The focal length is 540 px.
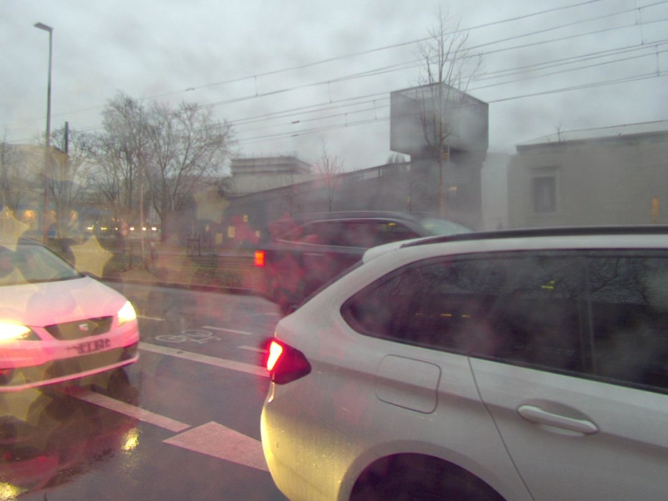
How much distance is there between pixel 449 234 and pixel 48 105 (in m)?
20.1

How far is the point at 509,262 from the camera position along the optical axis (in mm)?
2126

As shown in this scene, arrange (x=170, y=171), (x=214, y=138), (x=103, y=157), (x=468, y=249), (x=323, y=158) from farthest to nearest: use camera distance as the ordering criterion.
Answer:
(x=214, y=138), (x=170, y=171), (x=103, y=157), (x=323, y=158), (x=468, y=249)

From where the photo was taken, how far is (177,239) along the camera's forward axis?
6403cm

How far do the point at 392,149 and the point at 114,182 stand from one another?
4117 centimetres

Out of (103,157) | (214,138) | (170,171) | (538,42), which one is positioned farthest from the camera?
(214,138)

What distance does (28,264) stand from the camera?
253 inches

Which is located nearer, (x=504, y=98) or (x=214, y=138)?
(x=504, y=98)

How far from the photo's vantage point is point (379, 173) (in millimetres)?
46328

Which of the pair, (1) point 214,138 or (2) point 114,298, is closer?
(2) point 114,298

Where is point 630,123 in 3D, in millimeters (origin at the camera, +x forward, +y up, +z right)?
(1896, 421, 996)

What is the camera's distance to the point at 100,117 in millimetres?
72782

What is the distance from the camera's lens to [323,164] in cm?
2582

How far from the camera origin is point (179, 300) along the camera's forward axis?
11145 millimetres

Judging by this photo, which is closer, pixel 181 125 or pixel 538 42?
pixel 538 42

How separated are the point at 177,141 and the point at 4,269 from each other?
67850 mm

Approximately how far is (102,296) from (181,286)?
26.7 feet

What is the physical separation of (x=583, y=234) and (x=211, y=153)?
7757 centimetres

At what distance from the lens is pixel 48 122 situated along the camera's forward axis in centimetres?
1837

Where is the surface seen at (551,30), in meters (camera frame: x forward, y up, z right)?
(1.80, 0.70, 0.71)

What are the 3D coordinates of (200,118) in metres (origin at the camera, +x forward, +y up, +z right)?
(77.22, 19.04, -19.80)

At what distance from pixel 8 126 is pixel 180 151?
48.5 metres

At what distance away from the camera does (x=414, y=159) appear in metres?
48.1
